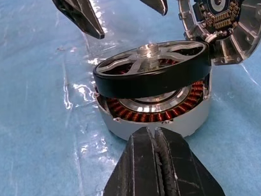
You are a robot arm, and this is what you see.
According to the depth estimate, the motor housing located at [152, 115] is 18 centimetres from the camera.
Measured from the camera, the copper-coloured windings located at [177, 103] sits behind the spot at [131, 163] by 11 centimetres.
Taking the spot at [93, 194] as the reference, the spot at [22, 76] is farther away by 12 centimetres.
